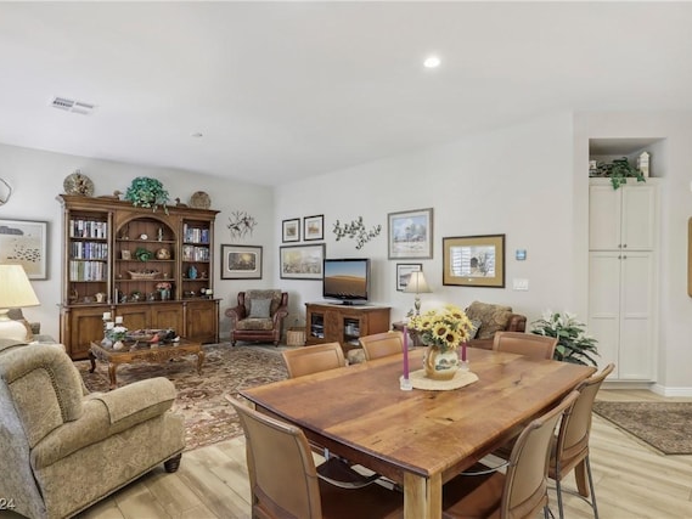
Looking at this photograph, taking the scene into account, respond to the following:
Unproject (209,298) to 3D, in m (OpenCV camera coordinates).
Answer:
(-2.33, 0.66, 6.61)

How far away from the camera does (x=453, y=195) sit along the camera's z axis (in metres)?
5.03

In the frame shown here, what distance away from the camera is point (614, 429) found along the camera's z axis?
3237mm

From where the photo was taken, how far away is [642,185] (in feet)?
14.0

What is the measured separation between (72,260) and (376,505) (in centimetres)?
568

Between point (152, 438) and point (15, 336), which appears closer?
point (152, 438)

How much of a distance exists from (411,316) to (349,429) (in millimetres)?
921

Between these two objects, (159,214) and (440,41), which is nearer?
(440,41)

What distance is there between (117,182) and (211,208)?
1510 mm

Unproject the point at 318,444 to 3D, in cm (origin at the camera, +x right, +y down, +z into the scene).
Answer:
(-10, 68, 144)

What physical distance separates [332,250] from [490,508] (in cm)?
536

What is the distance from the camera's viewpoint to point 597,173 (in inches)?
174

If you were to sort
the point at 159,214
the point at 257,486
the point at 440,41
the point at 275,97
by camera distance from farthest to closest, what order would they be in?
the point at 159,214, the point at 275,97, the point at 440,41, the point at 257,486

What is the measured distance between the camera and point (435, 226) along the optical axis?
5195 mm

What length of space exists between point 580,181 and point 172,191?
5849 mm

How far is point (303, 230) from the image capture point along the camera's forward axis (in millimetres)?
7157

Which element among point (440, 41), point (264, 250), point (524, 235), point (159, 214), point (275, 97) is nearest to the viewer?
point (440, 41)

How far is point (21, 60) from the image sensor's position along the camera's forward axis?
9.60 ft

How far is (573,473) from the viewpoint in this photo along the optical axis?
8.30ft

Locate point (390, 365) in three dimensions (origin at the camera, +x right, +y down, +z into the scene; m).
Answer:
(0.26, 0.61, 2.26)

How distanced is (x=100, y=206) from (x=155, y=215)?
76 centimetres

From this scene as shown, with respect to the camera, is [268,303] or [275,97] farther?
[268,303]

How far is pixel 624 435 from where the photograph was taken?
10.2 feet
